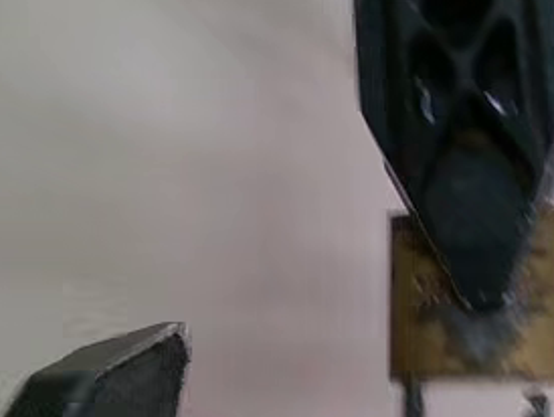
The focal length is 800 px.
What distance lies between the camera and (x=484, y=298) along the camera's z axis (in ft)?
0.331

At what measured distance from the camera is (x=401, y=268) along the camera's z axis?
0.109 m

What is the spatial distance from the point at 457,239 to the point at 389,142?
0.015m

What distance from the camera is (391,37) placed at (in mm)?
104

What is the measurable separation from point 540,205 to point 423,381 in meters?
0.028

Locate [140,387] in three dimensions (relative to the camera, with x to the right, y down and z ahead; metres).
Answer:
(-0.014, 0.018, 0.083)

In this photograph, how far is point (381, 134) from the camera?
0.105m

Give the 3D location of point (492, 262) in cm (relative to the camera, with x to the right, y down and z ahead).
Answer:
(2.8, 0.7, 10.0)

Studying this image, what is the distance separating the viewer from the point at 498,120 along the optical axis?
0.326 ft

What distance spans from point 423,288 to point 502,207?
1.5 centimetres

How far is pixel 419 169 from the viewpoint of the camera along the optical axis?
10.1 cm

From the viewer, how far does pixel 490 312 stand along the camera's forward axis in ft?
0.336

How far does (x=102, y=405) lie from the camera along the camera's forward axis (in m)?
0.073

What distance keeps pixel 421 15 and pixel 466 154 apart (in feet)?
0.060

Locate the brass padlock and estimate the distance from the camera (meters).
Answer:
(534, 326), 0.104 meters
